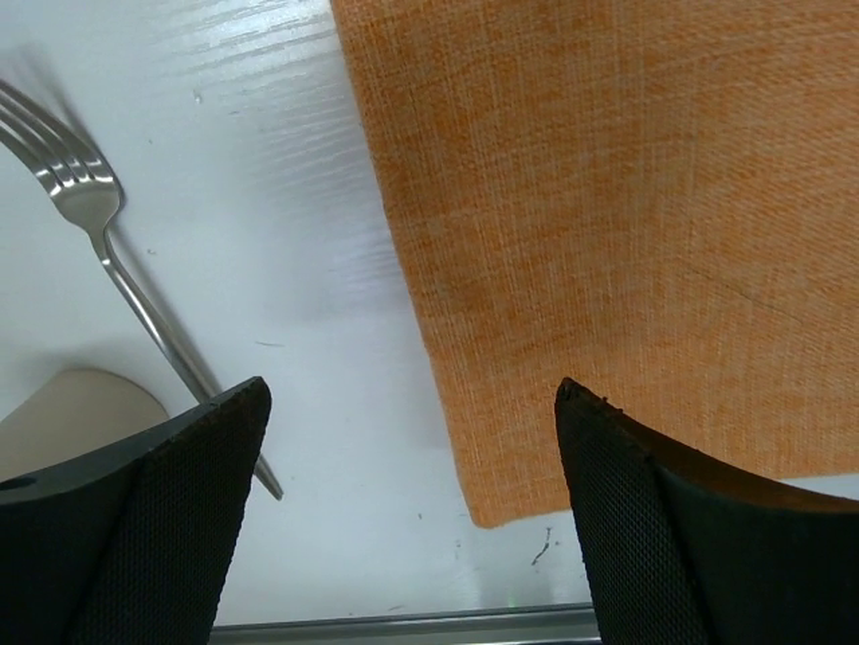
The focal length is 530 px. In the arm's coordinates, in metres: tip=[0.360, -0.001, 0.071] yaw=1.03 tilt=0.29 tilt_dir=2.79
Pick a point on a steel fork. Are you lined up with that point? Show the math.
Steel fork: at (105, 242)
Spot straight below the gripper: (419, 313)
Gap right in the picture ≈ -0.117 m
Gap up in the picture ≈ 0.015 m
Picture right, in the arm's axes = (cos(yaw), sin(yaw)) = (cos(1.03), sin(1.03)) = (0.515, 0.857)
Picture up, in the arm's axes = (-sin(yaw), cos(yaw)) = (-0.857, 0.515)
Move = gap right × picture right + gap up × picture up = -0.117 × (0.515, 0.857) + 0.015 × (-0.857, 0.515) = (-0.073, -0.093) m
New position = tip + move = (0.360, -0.001) + (-0.073, -0.093) = (0.287, -0.094) m
Length of the move = √((-0.073)² + (-0.093)²) = 0.118 m
Lined up (within 0.02 m)? 0.118 ≥ 0.02, so no
